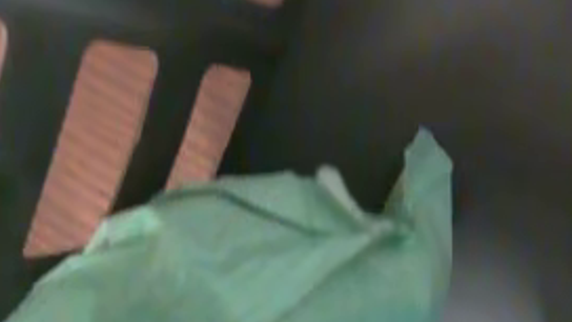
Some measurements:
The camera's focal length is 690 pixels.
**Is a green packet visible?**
Yes

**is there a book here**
No

